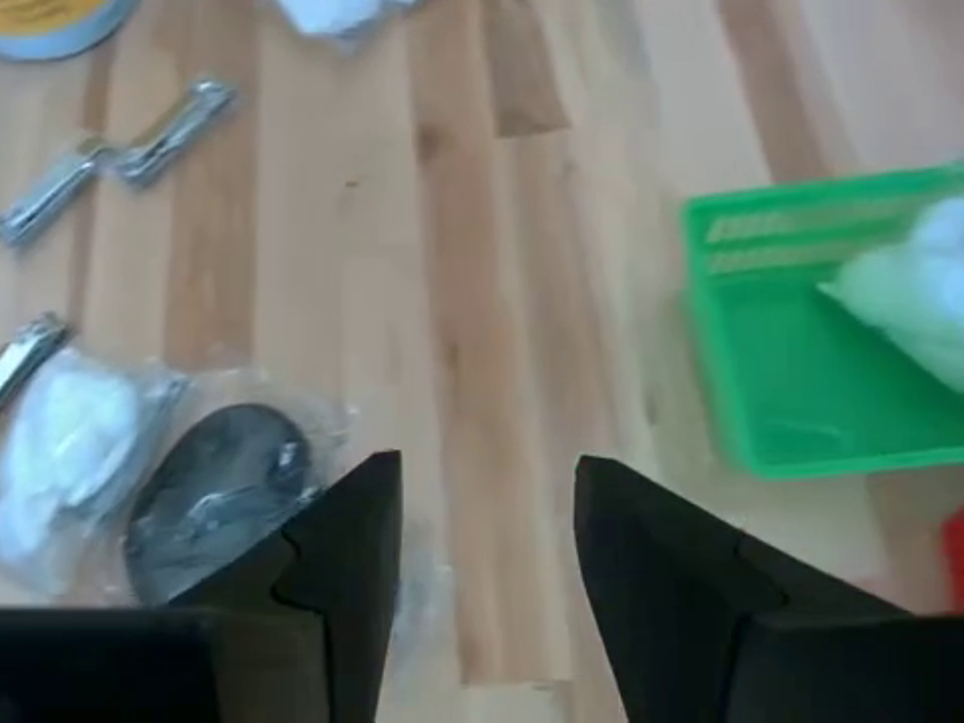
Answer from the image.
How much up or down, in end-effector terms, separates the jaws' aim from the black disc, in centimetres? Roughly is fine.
Looks like 9 centimeters down.
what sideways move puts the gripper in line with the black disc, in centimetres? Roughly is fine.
Just about 10 centimeters left.
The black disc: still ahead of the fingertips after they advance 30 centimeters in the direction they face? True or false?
False
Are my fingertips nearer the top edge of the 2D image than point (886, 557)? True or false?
True.
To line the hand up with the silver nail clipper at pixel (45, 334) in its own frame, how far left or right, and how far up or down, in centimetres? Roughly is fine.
Move 20 centimeters left and 4 centimeters down.
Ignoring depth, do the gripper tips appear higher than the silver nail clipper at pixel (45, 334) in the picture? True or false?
False.
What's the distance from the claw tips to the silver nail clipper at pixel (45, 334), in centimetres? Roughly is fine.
30 centimeters in a straight line.
